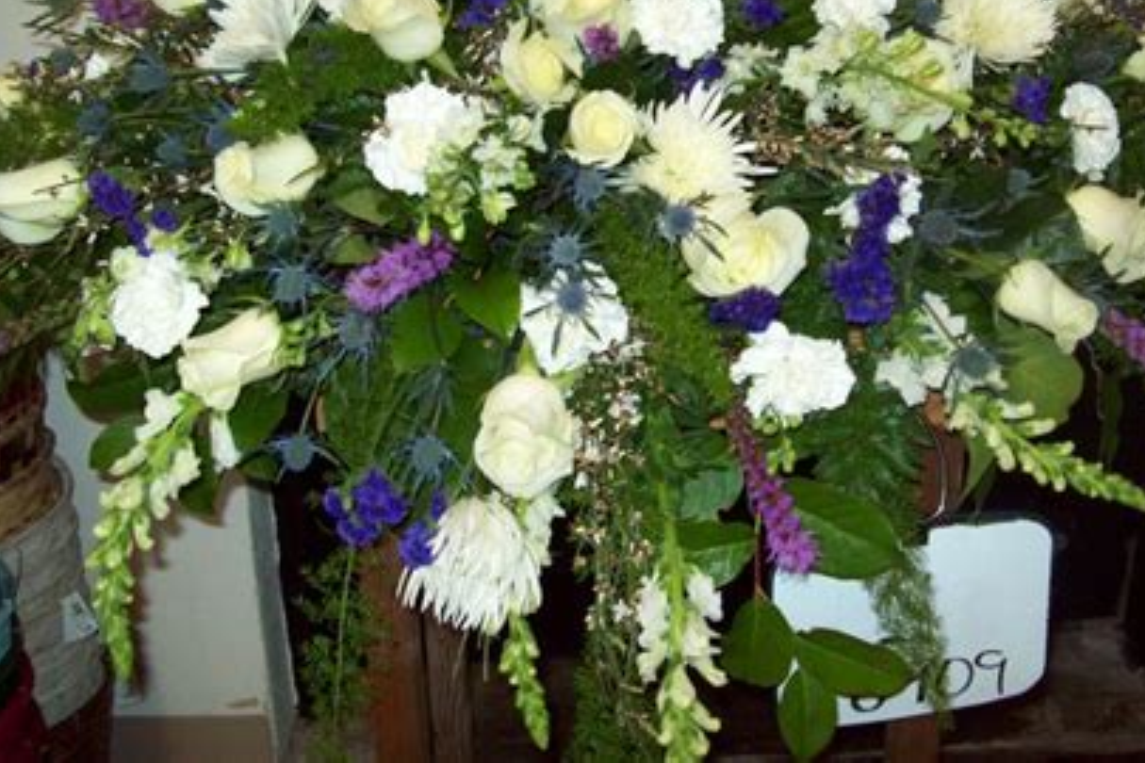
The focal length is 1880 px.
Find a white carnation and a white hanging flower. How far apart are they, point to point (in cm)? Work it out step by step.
White carnation: pixel (793, 374), depth: about 102.3 cm
White hanging flower: pixel (484, 563), depth: about 100.1 cm
Offset in the image plane: about 19.4 cm
Depth offset = 102.3 - 100.1 = 2.2 cm
Straight-line distance = sqrt(offset in the image plane^2 + depth offset^2) = sqrt(19.4^2 + 2.2^2) = 19.5 cm
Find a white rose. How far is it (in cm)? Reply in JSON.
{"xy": [747, 252], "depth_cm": 101.0}
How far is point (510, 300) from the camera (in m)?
1.019
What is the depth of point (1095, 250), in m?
1.061
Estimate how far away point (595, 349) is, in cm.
102.8
